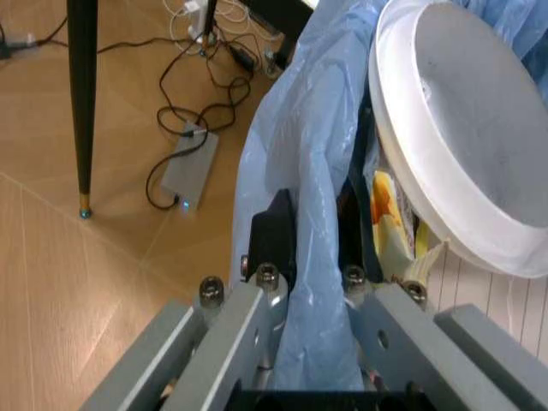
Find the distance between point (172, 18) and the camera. 131.5 cm
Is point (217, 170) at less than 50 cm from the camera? Nope
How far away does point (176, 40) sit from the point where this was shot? 127.0 cm
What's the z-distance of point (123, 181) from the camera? 94.7 cm
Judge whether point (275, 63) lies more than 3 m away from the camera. Nope
